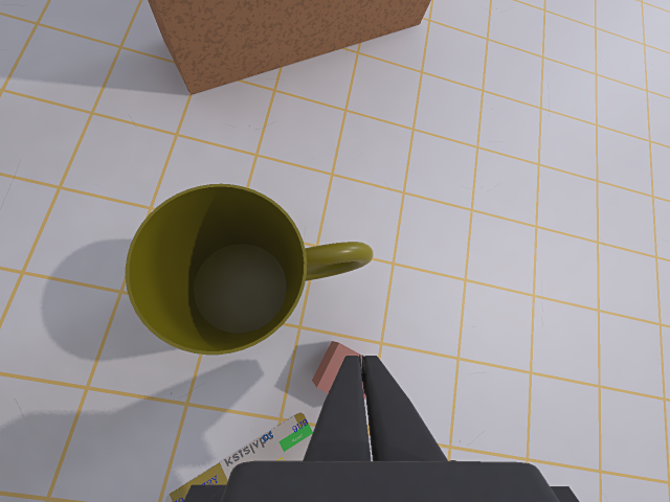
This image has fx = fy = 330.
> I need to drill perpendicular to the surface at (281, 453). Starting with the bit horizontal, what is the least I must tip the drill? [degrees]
90
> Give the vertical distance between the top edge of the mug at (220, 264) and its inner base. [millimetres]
81
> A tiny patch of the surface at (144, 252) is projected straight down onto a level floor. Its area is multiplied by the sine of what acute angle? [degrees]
1
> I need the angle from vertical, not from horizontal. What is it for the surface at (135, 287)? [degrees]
2
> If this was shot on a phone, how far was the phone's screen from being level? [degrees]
16
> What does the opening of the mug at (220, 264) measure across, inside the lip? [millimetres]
68
